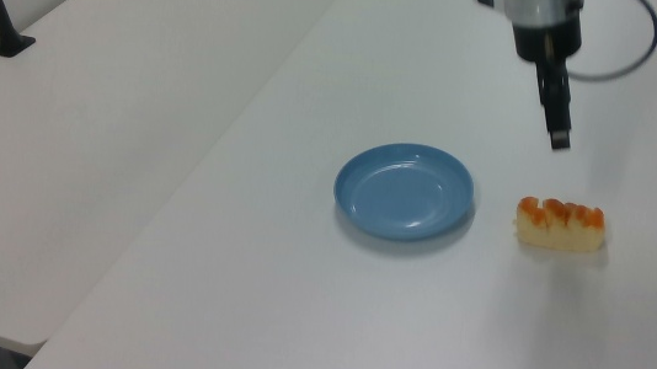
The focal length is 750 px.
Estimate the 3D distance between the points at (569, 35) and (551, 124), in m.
0.104
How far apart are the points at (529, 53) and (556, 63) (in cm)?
3.2
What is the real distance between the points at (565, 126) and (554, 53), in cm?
8.5
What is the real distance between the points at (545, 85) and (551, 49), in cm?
4.1
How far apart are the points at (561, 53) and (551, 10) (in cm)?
6.1
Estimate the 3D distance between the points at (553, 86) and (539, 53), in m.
0.042
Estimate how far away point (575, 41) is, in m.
0.849
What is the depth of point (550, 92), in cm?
84.3
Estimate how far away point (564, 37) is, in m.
0.837
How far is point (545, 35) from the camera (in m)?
0.840
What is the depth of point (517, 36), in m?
0.865
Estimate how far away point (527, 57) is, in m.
0.865
